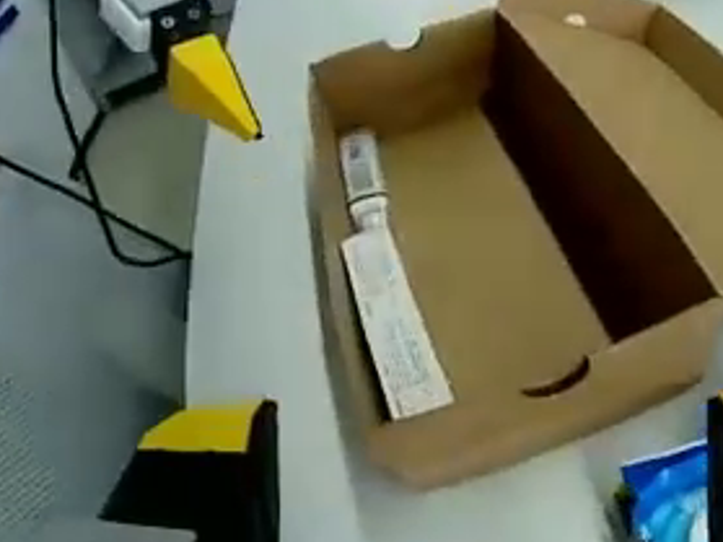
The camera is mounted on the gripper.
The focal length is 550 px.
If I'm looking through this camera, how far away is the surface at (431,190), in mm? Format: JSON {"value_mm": 392}
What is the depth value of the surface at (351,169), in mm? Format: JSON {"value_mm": 388}
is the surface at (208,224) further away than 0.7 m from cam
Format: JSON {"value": false}
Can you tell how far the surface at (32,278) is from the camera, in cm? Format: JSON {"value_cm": 30.3}
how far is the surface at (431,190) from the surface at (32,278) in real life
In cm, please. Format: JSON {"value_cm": 28.6}
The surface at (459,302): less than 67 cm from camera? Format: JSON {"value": true}
